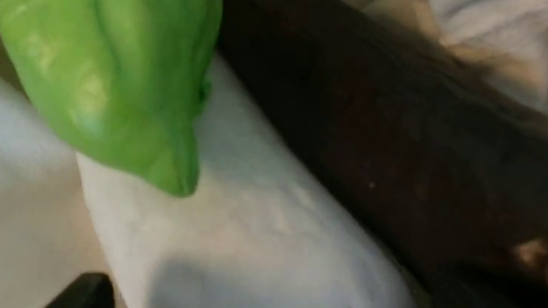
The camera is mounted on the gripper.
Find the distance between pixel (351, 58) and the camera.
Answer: About 0.121 metres
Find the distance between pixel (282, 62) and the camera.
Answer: About 0.128 metres
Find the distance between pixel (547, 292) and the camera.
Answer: About 0.096 metres
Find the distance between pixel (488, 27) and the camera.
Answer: About 0.133 metres
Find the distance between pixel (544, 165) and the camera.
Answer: About 0.100 metres
